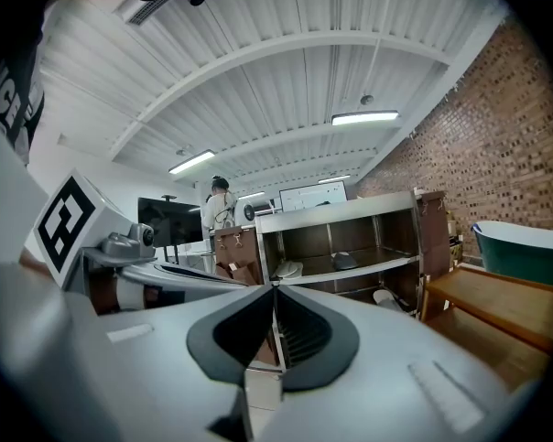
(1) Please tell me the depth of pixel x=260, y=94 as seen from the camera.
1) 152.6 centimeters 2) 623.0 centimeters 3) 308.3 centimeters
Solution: 1)
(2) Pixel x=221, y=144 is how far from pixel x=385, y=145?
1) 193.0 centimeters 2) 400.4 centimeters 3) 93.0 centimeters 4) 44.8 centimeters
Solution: 2)
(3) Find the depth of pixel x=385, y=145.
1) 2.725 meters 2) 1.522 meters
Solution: 1)
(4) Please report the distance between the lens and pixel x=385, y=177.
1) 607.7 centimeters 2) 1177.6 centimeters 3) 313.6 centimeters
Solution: 3)
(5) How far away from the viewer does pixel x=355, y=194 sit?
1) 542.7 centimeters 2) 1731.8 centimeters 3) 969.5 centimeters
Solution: 1)
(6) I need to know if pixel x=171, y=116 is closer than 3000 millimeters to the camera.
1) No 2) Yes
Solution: 2)
